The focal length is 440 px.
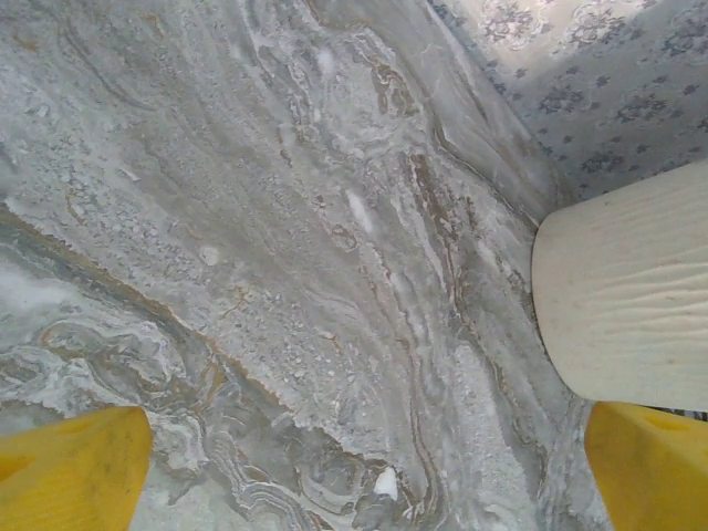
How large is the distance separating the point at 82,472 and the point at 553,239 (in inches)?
17.76

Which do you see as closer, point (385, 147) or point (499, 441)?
point (385, 147)

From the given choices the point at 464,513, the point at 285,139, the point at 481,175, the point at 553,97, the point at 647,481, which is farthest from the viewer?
the point at 553,97

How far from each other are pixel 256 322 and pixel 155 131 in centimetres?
11.1

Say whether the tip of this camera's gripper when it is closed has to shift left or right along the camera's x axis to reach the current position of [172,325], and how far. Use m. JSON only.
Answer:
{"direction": "left", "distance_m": 0.091}

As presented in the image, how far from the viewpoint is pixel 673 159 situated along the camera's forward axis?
1.752 ft

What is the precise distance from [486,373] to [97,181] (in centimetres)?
30.9

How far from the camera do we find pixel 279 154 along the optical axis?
0.266 m

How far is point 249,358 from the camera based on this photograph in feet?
0.751

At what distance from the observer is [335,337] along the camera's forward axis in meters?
0.268

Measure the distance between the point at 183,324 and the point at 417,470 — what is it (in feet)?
0.611

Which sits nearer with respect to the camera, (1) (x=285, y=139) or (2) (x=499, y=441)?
(1) (x=285, y=139)

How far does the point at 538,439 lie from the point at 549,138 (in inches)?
14.56

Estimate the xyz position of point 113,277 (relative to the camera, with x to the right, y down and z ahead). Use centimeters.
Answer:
(-11.0, 0.5, 19.3)

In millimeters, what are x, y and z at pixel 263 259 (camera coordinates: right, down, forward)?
(-54, -4, 246)

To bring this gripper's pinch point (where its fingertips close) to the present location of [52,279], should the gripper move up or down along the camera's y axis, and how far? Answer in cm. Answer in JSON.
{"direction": "up", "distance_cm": 3.0}

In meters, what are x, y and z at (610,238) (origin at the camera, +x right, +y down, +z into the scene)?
(0.229, -0.025, 0.394)

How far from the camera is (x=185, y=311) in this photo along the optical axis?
8.33 inches

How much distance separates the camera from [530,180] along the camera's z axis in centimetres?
48.7

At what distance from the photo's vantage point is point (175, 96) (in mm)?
229

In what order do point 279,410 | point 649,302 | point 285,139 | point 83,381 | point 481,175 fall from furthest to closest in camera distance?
point 481,175
point 649,302
point 285,139
point 279,410
point 83,381

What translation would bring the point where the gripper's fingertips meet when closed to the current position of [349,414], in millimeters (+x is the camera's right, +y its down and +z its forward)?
(-8, 55, 171)

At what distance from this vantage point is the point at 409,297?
319mm

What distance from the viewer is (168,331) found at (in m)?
0.205

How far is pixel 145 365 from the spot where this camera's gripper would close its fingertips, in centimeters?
14.2

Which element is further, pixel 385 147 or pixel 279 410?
pixel 385 147

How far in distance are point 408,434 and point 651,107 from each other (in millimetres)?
458
